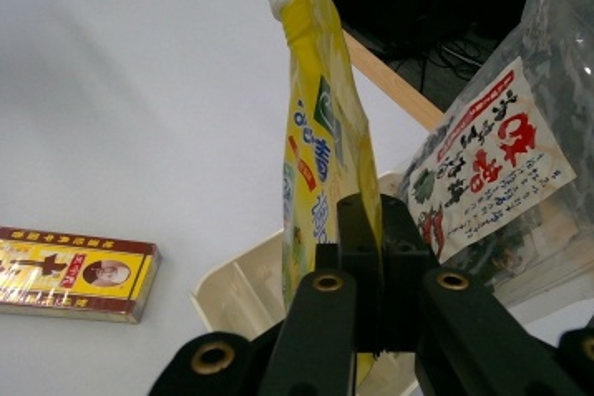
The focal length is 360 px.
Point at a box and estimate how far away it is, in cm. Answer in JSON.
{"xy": [75, 275], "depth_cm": 26.7}
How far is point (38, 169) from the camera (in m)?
0.335
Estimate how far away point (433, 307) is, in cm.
6.5
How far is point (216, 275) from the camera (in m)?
0.261
